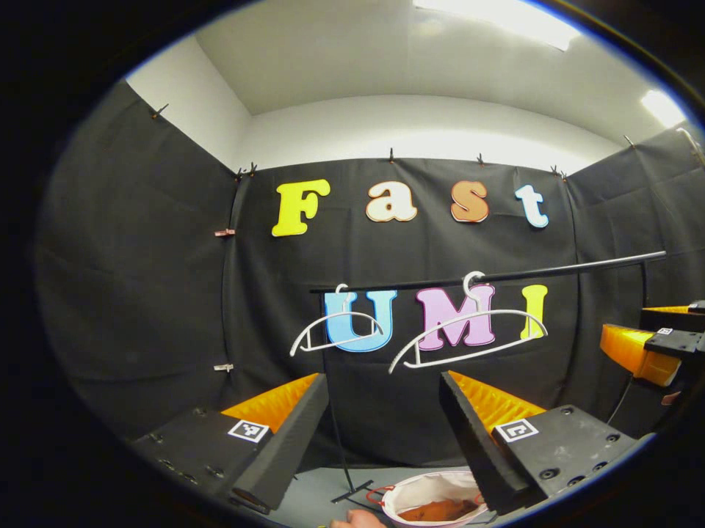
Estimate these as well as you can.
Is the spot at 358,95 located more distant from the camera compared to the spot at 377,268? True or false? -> True
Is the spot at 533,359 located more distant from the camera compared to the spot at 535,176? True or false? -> False
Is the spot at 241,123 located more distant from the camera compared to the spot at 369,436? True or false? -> True
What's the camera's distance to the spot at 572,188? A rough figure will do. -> 88 cm
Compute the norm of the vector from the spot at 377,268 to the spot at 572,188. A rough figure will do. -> 134 cm
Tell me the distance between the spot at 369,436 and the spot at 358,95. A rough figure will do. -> 290 cm
